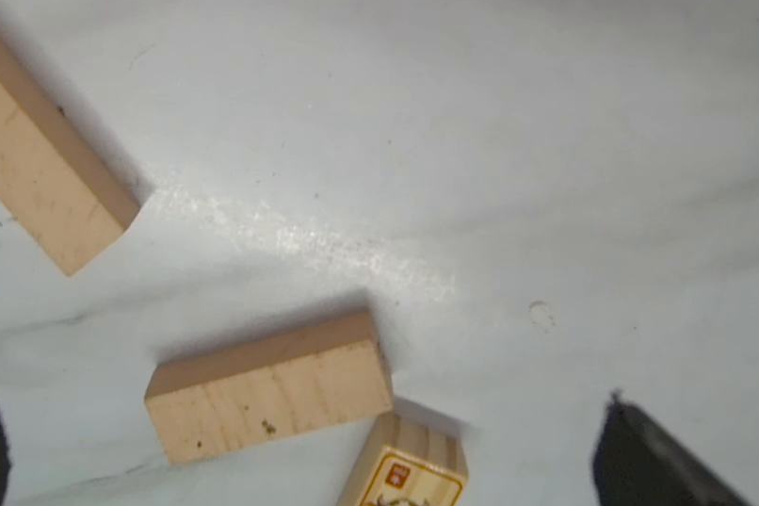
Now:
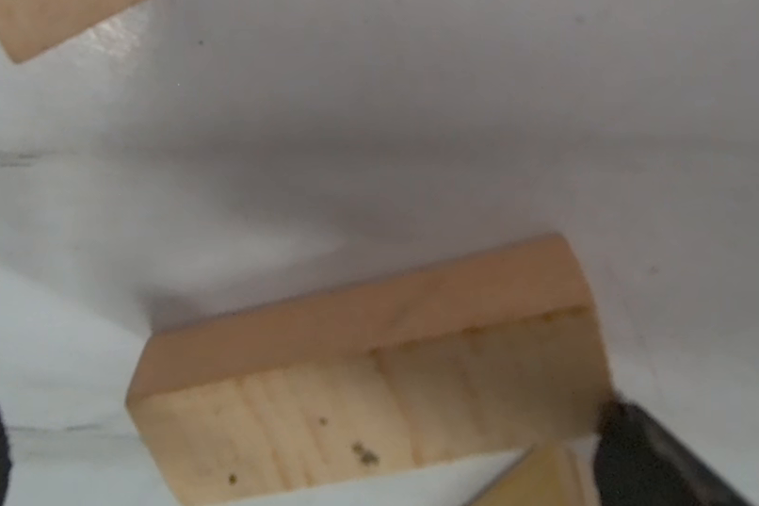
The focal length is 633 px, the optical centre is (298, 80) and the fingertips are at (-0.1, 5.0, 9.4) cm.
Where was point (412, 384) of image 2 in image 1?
[290, 384]
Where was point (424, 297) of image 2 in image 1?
[296, 339]
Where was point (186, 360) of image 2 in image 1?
[175, 378]
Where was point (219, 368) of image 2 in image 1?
[192, 381]
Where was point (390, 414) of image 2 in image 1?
[280, 402]
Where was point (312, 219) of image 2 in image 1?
[227, 312]
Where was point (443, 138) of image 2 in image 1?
[277, 259]
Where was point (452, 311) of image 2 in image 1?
[309, 345]
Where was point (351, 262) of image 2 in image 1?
[257, 327]
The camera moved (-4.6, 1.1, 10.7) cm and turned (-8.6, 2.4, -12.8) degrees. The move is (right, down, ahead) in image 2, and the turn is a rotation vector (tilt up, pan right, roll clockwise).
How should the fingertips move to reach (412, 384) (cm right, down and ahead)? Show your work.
In image 1: (290, 384)
Lens distortion: small
With the camera's turn undone = (290, 384) rotated by (8.6, -2.4, 12.8) degrees = (211, 264)
Shift in x = 211 - 412 = -201 px
Pixels from centre = 211 - 298 = -87 px
Depth = (focal length * move right - pixels from centre * move ahead) / shift = (633 * (-4.6) - (-87) * 10.7) / (-201) = (-2911.8 - (-930.9)) / (-201) = -1980.9 / (-201) = 9.9 cm
Right of the camera ~ 1.8 cm
Down from the camera ~ 4.4 cm
Offset = (right, down, depth) - fingertips = (1.8, 4.4, 9.9) - (-0.1, 5.0, 9.4) = (1.9, -0.6, 0.5) cm
Is that point where the fingertips would close? maybe
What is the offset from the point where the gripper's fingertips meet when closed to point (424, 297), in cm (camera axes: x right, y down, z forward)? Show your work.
In image 1: (296, 339)
Lens distortion: small
With the camera's turn undone = (296, 339) rotated by (8.6, -2.4, 12.8) degrees = (226, 226)
Shift in x = 226 - 424 = -198 px
Pixels from centre = 226 - 298 = -72 px
Depth = (focal length * move right - pixels from centre * move ahead) / shift = (633 * (-4.6) - (-72) * 10.7) / (-198) = (-2911.8 - (-770.4)) / (-198) = -2141.4 / (-198) = 10.8 cm
Right of the camera ~ 2.1 cm
Down from the camera ~ 3.5 cm
Offset = (right, down, depth) - fingertips = (2.1, 3.5, 10.8) - (-0.1, 5.0, 9.4) = (2.2, -1.5, 1.4) cm
Is that point where the fingertips would close? no
